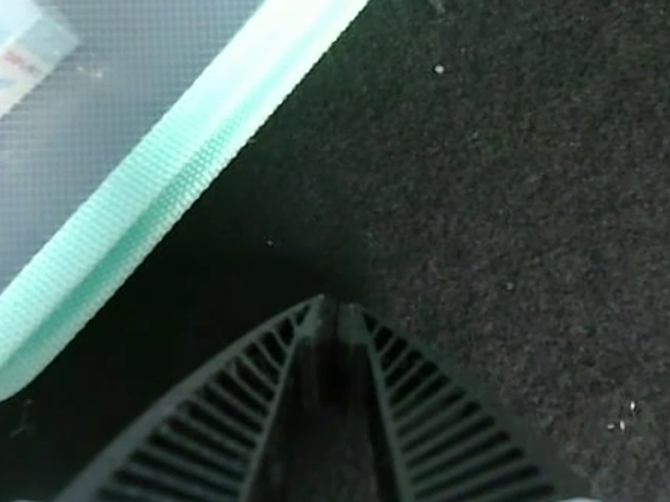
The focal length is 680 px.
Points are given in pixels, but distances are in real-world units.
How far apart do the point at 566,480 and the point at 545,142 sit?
86mm

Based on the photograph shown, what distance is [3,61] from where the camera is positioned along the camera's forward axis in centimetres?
17.2

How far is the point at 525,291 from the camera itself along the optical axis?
5.89 inches

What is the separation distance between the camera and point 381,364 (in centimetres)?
11.6

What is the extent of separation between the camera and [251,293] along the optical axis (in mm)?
159

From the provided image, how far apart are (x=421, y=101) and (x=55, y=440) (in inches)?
4.53

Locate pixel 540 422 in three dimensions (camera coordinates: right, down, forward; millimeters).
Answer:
(44, 36, 146)

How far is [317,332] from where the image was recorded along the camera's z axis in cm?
12.9

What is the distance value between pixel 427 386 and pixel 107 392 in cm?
8.6

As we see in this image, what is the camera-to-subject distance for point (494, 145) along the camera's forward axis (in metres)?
0.154

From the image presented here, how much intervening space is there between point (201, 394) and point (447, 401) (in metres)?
0.037

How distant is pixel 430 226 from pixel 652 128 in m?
0.054

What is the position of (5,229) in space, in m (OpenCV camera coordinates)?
(-0.079, -0.005, 0.167)

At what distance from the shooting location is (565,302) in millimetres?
148

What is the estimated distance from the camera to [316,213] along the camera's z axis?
0.520 ft

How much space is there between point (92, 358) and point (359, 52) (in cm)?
9.5

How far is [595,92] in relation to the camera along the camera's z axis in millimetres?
152

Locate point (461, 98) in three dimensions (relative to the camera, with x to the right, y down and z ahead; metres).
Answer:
(0.029, -0.036, 0.157)
